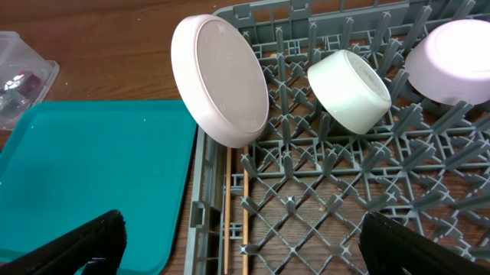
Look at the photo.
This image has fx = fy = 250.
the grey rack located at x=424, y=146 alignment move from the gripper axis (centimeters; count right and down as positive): [21.9, 6.4]
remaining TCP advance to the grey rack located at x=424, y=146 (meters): 0.196
